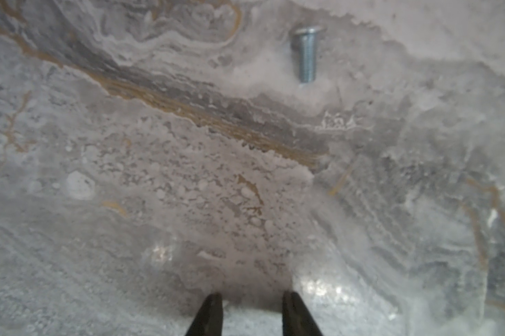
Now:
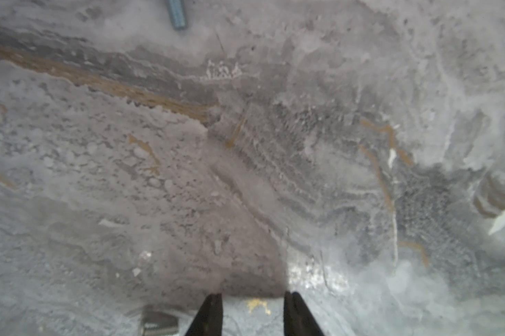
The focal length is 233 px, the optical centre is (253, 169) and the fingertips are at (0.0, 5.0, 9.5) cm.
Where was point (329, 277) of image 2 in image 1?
[410, 328]
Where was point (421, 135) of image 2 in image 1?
out of view
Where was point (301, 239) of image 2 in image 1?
[388, 288]
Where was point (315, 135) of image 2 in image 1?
[418, 190]
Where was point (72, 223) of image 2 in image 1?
[173, 252]
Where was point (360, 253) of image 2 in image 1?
[445, 307]
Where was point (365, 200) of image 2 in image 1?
[458, 256]
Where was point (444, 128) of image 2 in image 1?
out of view
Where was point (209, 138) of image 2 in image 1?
[314, 184]
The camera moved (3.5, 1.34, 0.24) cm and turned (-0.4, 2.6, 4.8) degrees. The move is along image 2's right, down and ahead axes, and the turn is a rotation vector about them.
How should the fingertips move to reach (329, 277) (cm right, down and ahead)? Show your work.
In image 1: (410, 328)
Lens distortion: small
Without the rotation = (410, 328) rotated by (0.4, -2.6, -4.8) degrees = (407, 308)
Shift in x = 407 - 329 = 78 px
Pixels from centre = 407 - 253 = 154 px
Depth = (focal length * move right - pixels from centre * move ahead) / shift = (233 * 3.5 - 154 * 0.24) / 78 = (815.5 - 36.96) / 78 = 778.54 / 78 = 10.0 cm
Right of the camera: about 3.3 cm
Down from the camera: about 4.3 cm
Offset = (right, down, depth) - fingertips = (3.3, 4.3, 10.0) - (0.0, 5.0, 9.5) = (3.3, -0.7, 0.5) cm
Would the fingertips close on that exact spot? maybe
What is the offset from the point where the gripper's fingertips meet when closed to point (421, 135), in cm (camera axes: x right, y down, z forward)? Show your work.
In image 1: out of view, so can't triangulate
Depth by eye: about 9.1 cm
Right of the camera = (x - centre x) * depth / focal length = (421 - 253) * 9.1 / 233 = 6.6 cm
Down from the camera = (y - centre y) * depth / focal length = (135 - 169) * 9.1 / 233 = -1.3 cm
Offset = (right, down, depth) - fingertips = (6.6, -1.3, 9.1) - (0.0, 5.0, 9.5) = (6.6, -6.3, -0.4) cm
Would the fingertips close on that exact spot? no
